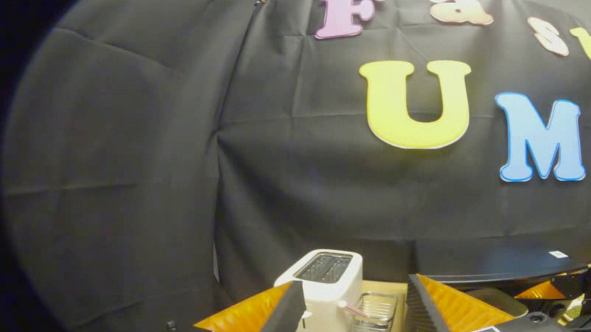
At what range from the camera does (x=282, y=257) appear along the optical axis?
764mm

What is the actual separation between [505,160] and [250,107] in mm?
874

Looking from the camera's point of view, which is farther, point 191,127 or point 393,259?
point 191,127

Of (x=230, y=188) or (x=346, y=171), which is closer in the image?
(x=346, y=171)

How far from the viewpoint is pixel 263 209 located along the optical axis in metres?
0.792

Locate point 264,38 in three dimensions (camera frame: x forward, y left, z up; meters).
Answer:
(0.918, 0.171, 0.645)

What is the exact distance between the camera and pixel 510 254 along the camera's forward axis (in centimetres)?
42.6

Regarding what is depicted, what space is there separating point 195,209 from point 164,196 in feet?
0.404

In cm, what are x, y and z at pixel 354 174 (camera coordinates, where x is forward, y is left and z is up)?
(66.5, -16.9, -2.9)

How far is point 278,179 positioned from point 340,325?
0.533 meters

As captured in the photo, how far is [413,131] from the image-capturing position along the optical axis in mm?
598

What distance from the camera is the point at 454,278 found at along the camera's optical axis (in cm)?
26.1

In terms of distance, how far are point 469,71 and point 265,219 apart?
35.21 inches

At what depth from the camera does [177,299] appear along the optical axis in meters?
0.559

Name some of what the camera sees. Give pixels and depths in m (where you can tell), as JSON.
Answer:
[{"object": "oven", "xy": [495, 260], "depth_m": 0.447}, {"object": "white toaster", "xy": [326, 297], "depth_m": 0.317}, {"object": "small wire basket", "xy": [373, 319]}]

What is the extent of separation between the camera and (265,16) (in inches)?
37.72

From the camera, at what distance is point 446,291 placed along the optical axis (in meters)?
0.091
